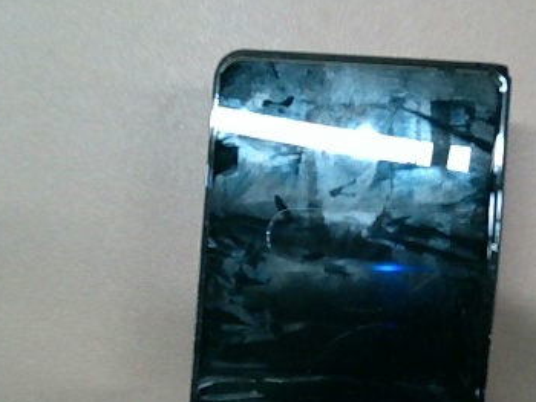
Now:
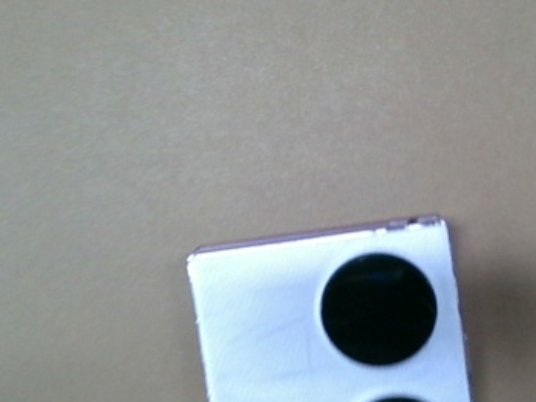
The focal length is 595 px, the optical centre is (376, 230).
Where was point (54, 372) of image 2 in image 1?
out of view
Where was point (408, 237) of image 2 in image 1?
moved
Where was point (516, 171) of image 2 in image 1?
hidden
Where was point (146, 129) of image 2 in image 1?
[149, 60]
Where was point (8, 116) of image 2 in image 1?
[21, 4]
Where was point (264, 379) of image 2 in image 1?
moved
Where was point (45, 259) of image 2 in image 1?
[13, 151]
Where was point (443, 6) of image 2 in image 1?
[467, 38]
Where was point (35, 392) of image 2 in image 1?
out of view
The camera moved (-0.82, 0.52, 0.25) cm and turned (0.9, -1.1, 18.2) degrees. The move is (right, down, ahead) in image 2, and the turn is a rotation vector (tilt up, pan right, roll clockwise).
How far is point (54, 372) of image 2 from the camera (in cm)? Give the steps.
Match in image 1: out of view, so can't triangulate
Depth ≈ 18.2 cm
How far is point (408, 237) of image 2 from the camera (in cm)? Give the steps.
Match in image 1: it moved, so can't triangulate
Depth ≈ 15.3 cm
